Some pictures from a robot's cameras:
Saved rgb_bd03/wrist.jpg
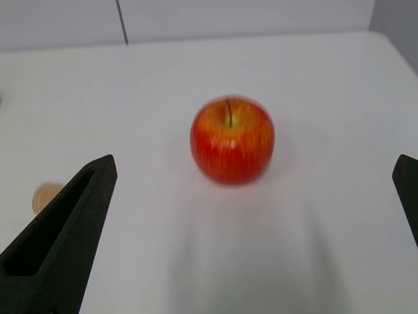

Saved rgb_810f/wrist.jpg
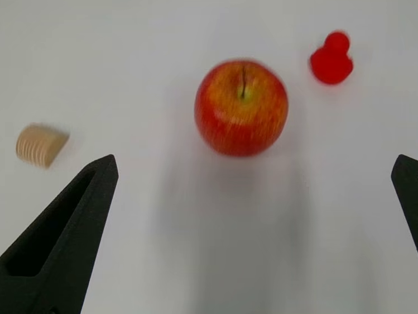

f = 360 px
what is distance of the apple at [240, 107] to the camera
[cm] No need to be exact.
Roughly 28 cm.
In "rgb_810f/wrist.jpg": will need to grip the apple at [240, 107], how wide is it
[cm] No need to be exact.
Roughly 8 cm.
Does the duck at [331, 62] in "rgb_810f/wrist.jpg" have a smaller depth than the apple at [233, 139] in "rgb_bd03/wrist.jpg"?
No.
